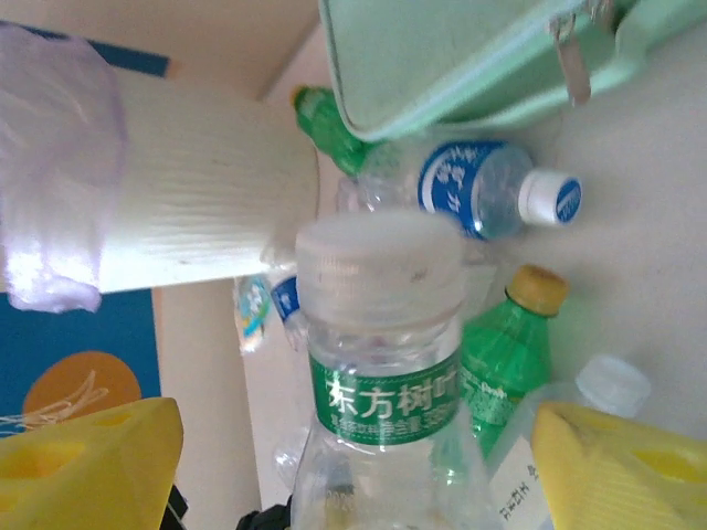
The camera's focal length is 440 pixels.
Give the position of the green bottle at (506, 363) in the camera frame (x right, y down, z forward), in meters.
(0.090, 0.057, 0.251)
